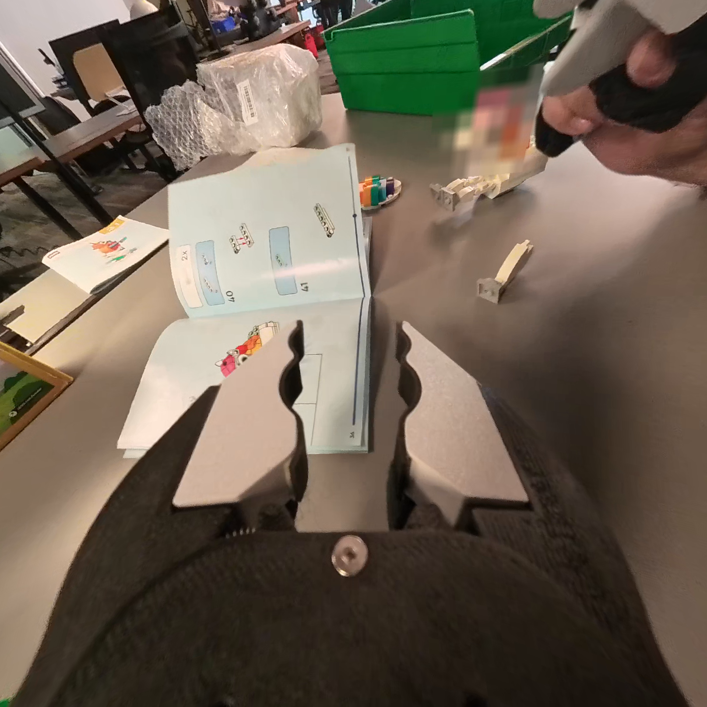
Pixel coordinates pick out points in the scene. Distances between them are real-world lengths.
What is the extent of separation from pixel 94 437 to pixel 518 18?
29.07 inches

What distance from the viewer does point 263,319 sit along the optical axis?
9.26 inches

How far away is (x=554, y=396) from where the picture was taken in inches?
6.46

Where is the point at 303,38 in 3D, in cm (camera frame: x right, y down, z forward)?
(-67.2, -424.1, 399.3)

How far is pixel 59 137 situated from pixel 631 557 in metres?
2.980

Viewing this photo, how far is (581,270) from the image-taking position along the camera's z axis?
0.692 feet

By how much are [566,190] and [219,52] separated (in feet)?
11.272

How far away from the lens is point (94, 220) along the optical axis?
2827 millimetres

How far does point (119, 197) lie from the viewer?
10.105 feet

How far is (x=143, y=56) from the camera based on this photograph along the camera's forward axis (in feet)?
4.634

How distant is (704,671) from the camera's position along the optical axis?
10.0 cm

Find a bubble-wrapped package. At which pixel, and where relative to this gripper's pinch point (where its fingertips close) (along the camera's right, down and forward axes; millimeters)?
[248,95], offset (-155, -365, 286)

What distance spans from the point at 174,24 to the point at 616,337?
90.08 inches

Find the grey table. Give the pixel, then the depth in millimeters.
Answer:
(555,382), 168 millimeters

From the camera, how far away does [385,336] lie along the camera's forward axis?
0.707 ft

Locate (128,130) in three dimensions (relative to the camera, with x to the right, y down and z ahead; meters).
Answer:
(-1.293, -1.284, 1.706)

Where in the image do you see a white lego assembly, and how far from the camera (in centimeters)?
[470, 189], 26.4 centimeters

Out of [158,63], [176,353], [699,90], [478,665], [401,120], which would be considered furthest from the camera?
[158,63]

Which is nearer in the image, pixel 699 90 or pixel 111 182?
pixel 699 90

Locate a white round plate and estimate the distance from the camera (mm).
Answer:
(379,187), 325 mm

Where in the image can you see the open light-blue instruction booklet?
(267, 260)

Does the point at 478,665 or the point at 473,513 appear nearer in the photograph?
the point at 478,665
